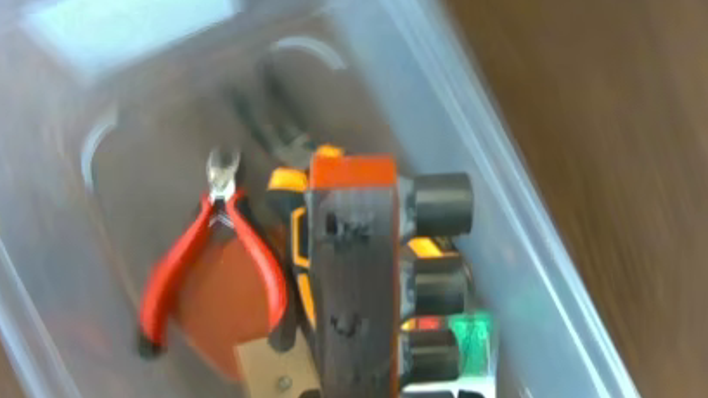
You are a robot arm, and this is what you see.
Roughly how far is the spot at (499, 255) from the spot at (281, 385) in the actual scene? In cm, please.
12.2
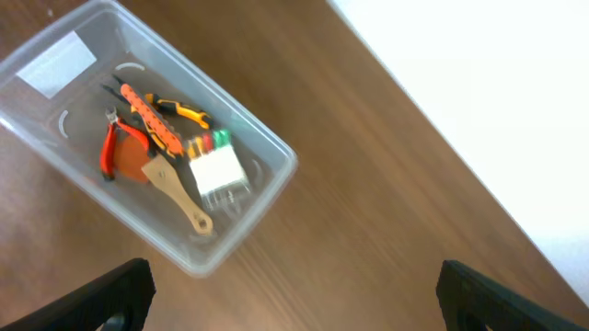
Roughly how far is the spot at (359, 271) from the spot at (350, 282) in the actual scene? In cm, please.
2.3
